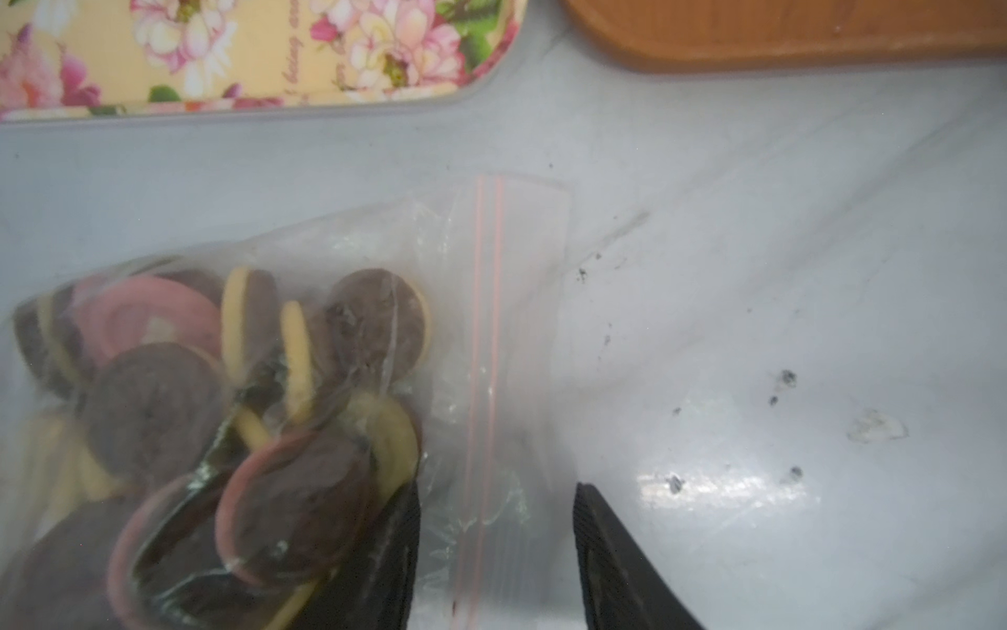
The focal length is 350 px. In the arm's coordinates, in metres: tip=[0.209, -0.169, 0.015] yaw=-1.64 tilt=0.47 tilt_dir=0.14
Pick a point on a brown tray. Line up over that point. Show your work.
Brown tray: pixel (700, 27)
Where the gripper would land: (501, 493)
Offset right in the image ≈ 0.052 m
Offset up in the image ≈ 0.117 m
Image right, in the arm's axes = (cos(yaw), sin(yaw)) = (cos(-1.64), sin(-1.64)) = (-0.069, -0.998)
Image up, in the arm's axes = (-sin(yaw), cos(yaw)) = (0.998, -0.069)
Move = offset right · image right + offset up · image up = 0.052 · (-0.069, -0.998) + 0.117 · (0.998, -0.069) = (0.113, -0.060) m
New position = tip + move = (0.209, -0.169) + (0.113, -0.060) = (0.322, -0.229) m
Distance to move = √(0.113² + (-0.060)²) = 0.128 m
Lined up already (within 0.02 m)? 0.128 ≥ 0.02, so no
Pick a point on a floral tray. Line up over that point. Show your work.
Floral tray: pixel (96, 58)
Where the gripper would land: (501, 493)
Offset right in the image ≈ -0.129 m
Offset up in the image ≈ 0.124 m
Image right, in the arm's axes = (cos(yaw), sin(yaw)) = (cos(-1.64), sin(-1.64)) = (-0.069, -0.998)
Image up, in the arm's axes = (-sin(yaw), cos(yaw)) = (0.998, -0.069)
Move = offset right · image right + offset up · image up = -0.129 · (-0.069, -0.998) + 0.124 · (0.998, -0.069) = (0.133, 0.120) m
New position = tip + move = (0.209, -0.169) + (0.133, 0.120) = (0.342, -0.049) m
Distance to move = √(0.133² + 0.120²) = 0.179 m
Lined up already (within 0.02 m)? 0.179 ≥ 0.02, so no
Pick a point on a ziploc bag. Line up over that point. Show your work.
Ziploc bag: pixel (278, 392)
Where the gripper would land: (501, 493)
Offset right in the image ≈ -0.051 m
Offset up in the image ≈ 0.032 m
Image right, in the arm's axes = (cos(yaw), sin(yaw)) = (cos(-1.64), sin(-1.64)) = (-0.069, -0.998)
Image up, in the arm's axes = (-sin(yaw), cos(yaw)) = (0.998, -0.069)
Move = offset right · image right + offset up · image up = -0.051 · (-0.069, -0.998) + 0.032 · (0.998, -0.069) = (0.035, 0.049) m
New position = tip + move = (0.209, -0.169) + (0.035, 0.049) = (0.244, -0.120) m
Distance to move = √(0.035² + 0.049²) = 0.060 m
Lined up already (within 0.02 m)? 0.060 ≥ 0.02, so no
